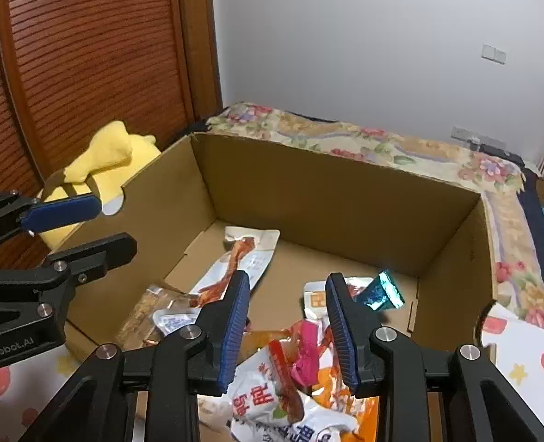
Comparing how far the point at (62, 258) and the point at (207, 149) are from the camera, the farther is the point at (207, 149).
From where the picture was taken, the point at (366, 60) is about 1552 millimeters away.
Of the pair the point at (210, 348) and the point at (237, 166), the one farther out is the point at (237, 166).
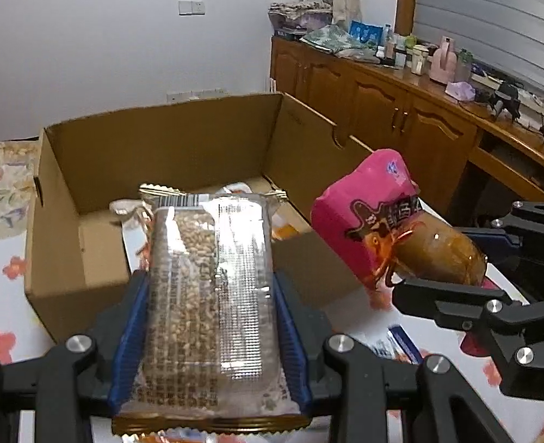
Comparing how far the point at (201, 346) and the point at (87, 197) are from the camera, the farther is the point at (87, 197).
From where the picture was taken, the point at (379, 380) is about 70 millimeters away.
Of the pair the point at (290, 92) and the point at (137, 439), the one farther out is the point at (290, 92).
